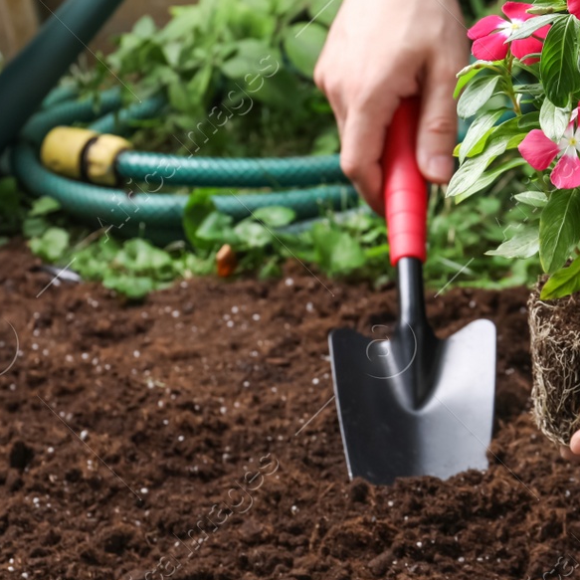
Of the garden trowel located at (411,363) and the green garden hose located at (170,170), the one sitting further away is the green garden hose.
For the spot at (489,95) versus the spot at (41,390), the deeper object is the spot at (41,390).
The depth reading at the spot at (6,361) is four feet.
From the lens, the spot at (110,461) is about four feet away.
